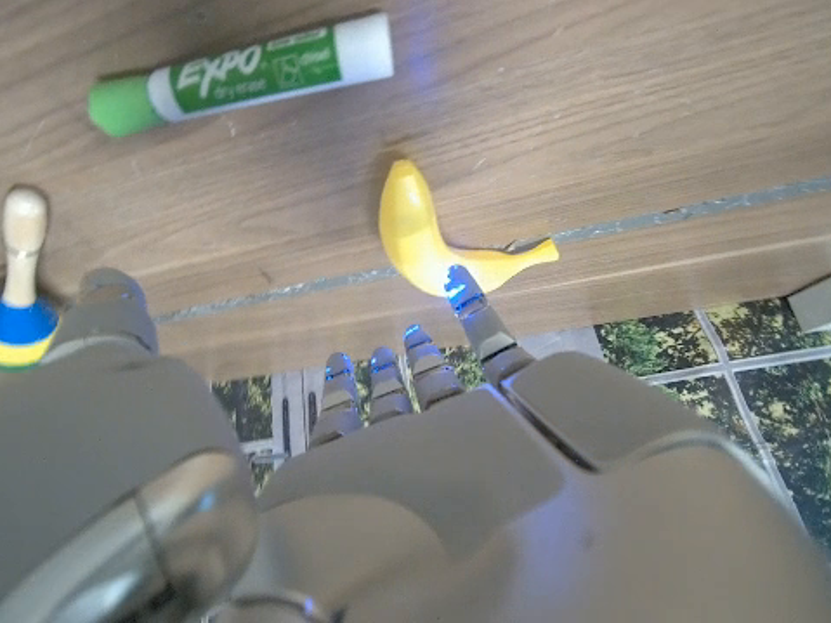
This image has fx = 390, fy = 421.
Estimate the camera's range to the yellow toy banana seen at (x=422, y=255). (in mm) about 243 mm
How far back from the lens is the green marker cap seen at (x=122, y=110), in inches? about 6.1 in
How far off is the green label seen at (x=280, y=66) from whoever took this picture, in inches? about 5.6 in
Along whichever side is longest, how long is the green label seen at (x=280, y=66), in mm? about 64 mm
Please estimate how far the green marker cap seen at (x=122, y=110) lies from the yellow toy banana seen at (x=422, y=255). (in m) about 0.163 m
